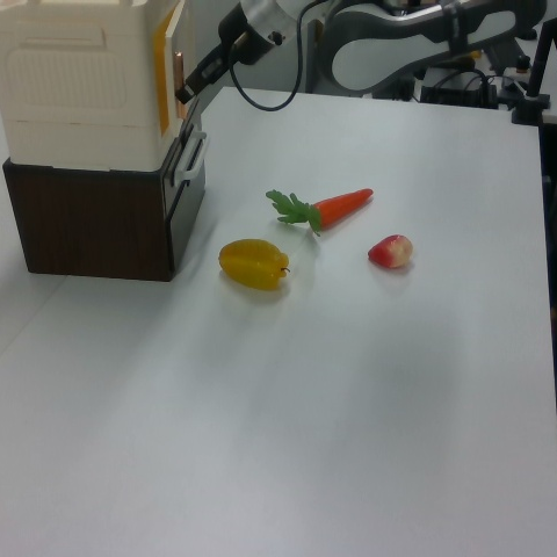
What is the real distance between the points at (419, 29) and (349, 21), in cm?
8.1
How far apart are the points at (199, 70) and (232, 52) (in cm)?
5.2
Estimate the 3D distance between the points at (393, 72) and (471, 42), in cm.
9.2
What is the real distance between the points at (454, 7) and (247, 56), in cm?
28.1
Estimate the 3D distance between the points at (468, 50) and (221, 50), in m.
0.326
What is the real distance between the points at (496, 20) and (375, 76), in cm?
14.4
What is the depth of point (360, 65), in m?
0.841
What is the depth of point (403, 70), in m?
0.853
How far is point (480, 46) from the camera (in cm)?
82.9
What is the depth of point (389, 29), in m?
0.823
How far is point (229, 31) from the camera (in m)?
0.957
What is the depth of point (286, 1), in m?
0.892
